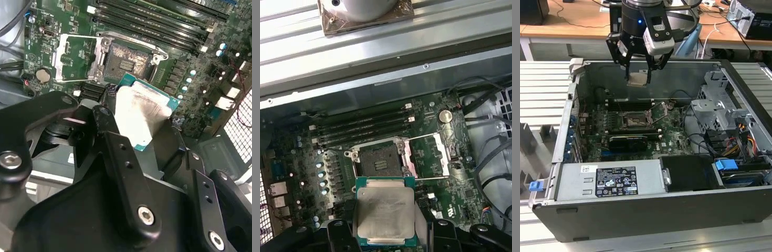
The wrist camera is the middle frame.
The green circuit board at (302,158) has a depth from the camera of 0.315 m.
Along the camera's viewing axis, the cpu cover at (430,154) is 0.324 m out.
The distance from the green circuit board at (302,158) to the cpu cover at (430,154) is 0.198 m.
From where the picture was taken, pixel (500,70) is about 0.296 m away.
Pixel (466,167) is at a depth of 0.325 m.
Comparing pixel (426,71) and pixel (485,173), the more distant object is pixel (485,173).
